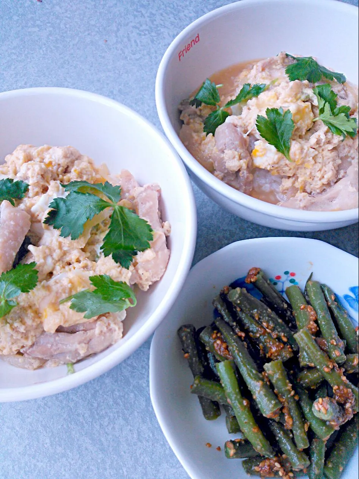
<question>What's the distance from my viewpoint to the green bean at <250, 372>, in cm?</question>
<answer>Approximately 30.2 cm</answer>
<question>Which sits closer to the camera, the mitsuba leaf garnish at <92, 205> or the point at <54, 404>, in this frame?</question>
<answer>The mitsuba leaf garnish at <92, 205></answer>
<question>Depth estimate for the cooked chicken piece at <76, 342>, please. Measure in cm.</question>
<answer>Approximately 27.8 cm</answer>
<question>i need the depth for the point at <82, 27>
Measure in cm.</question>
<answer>Approximately 33.4 cm</answer>
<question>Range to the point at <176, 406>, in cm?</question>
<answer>Approximately 31.7 cm</answer>
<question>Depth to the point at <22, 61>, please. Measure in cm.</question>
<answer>Approximately 33.6 cm</answer>
